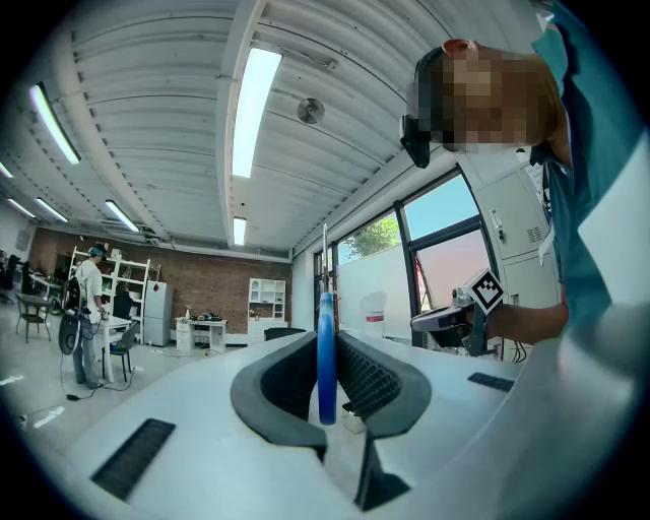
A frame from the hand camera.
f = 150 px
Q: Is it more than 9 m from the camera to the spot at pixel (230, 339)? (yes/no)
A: No
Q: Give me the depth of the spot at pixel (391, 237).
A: The camera is 251.1 cm from the spot at pixel (391, 237).
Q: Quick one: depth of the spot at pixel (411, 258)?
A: It's 205.1 cm away.
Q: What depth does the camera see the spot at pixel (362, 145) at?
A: About 175.5 cm from the camera.
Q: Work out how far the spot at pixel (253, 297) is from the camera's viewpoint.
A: The depth is 461.9 cm.
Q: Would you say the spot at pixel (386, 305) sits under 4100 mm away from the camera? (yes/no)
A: Yes
